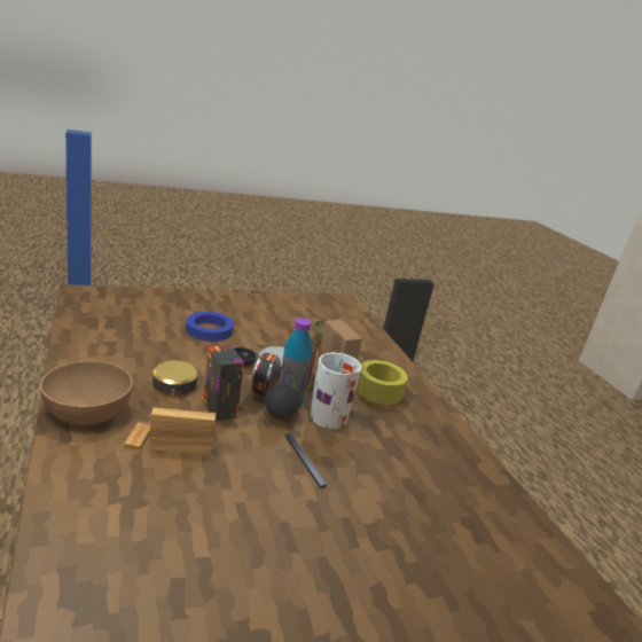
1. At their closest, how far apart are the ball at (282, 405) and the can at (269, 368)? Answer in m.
0.014
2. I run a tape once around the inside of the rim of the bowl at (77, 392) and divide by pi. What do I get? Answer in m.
0.142
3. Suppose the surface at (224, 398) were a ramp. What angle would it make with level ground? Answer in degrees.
90
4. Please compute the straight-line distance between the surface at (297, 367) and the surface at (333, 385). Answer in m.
0.089
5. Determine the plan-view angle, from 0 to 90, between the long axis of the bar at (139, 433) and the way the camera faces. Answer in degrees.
1
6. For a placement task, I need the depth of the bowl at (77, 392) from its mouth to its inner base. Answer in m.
0.057
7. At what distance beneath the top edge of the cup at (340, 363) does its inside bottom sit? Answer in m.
0.121
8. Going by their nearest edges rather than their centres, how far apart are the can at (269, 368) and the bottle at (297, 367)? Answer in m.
0.011
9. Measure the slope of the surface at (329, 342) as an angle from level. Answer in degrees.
90
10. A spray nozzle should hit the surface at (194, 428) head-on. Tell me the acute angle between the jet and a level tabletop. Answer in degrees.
0
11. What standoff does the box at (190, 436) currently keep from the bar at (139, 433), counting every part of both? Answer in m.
0.010
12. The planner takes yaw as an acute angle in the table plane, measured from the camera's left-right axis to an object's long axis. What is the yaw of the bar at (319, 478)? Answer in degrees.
62
